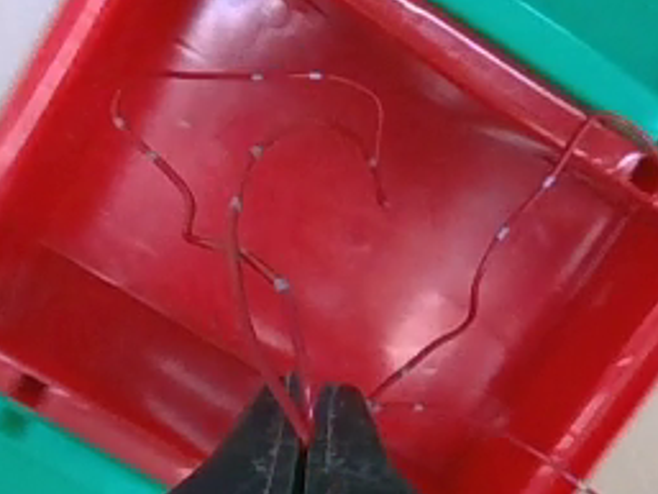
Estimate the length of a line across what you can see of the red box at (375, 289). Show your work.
Real span ≈ 15.0 cm
Endpoints: (23, 78), (616, 434)
Span in the image = √((616 - 23)² + (434 - 78)²) = 692 px
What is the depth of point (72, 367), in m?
0.224
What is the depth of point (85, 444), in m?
0.213
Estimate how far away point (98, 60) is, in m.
0.215
